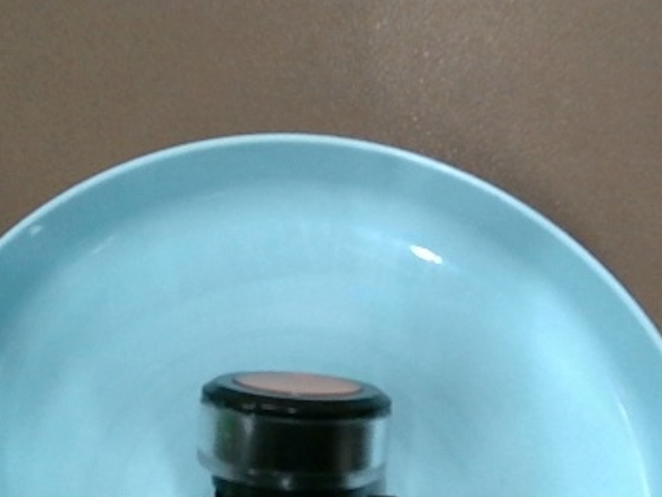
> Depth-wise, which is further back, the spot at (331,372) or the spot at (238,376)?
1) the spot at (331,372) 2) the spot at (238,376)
1) the spot at (331,372)
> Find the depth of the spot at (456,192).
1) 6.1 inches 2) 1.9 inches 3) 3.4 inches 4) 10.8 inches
1) 6.1 inches
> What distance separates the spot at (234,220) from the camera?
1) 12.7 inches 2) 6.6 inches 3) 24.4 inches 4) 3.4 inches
2) 6.6 inches
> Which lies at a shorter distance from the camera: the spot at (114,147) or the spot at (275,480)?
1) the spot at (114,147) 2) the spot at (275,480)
2) the spot at (275,480)
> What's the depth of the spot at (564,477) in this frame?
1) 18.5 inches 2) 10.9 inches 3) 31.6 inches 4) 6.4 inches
4) 6.4 inches
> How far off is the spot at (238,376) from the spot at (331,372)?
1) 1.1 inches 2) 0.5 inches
1) 1.1 inches
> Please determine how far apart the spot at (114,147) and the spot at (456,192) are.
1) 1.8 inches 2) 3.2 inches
2) 3.2 inches
